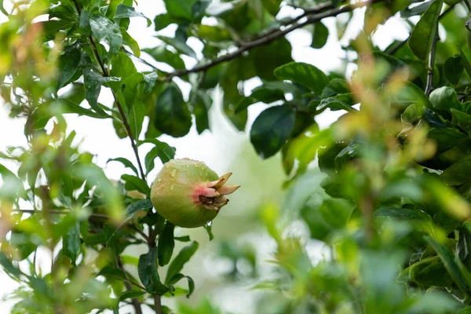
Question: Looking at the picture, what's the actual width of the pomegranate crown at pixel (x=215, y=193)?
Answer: Around 28 mm, I'd say.

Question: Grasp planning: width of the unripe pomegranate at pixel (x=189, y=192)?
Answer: roughly 67 mm

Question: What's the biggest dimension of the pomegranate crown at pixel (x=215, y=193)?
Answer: Approximately 43 mm.

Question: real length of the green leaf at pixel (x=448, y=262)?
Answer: 55 mm end to end.

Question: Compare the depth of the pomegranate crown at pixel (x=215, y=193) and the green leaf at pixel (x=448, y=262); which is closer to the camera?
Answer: The green leaf is nearer the lens.

